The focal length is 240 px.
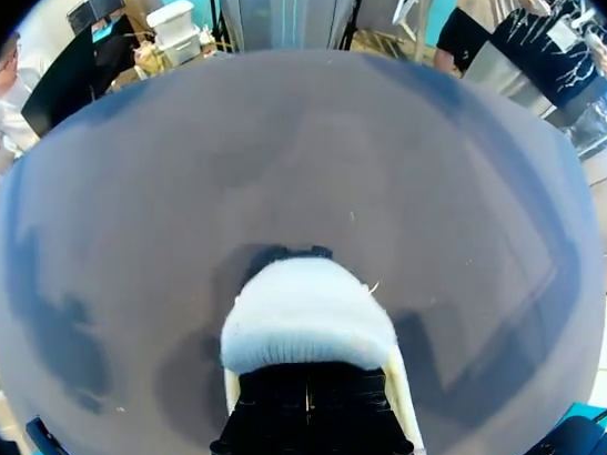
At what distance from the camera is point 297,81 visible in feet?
0.72

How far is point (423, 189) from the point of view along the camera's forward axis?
189mm

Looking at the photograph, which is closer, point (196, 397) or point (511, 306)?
point (196, 397)

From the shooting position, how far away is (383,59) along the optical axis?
0.796 ft

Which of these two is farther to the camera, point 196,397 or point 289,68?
point 289,68

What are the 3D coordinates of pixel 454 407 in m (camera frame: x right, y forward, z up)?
(0.139, 0.134, -0.165)

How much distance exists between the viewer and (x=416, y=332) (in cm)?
15.5

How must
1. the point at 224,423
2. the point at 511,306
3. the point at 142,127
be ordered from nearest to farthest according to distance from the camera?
the point at 224,423, the point at 511,306, the point at 142,127

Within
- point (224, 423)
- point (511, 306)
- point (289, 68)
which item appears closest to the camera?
point (224, 423)

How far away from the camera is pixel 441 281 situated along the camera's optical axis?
0.17 m

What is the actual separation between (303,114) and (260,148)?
0.06 metres

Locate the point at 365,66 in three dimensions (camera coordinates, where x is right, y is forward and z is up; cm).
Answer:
(7.4, 23.4, 20.3)

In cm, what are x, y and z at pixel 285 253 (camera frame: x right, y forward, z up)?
(-1.3, 16.9, -1.9)

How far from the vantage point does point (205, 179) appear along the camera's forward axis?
0.599ft

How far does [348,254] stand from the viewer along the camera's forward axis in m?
0.17

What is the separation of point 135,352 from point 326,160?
233 mm

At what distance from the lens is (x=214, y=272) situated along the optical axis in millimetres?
162

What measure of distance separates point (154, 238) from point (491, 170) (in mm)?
352

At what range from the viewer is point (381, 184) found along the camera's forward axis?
0.616 feet

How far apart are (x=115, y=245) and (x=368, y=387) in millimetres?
221

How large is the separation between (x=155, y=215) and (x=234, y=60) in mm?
209

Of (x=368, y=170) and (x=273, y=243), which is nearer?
(x=273, y=243)

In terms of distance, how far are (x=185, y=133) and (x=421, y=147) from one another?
0.756ft
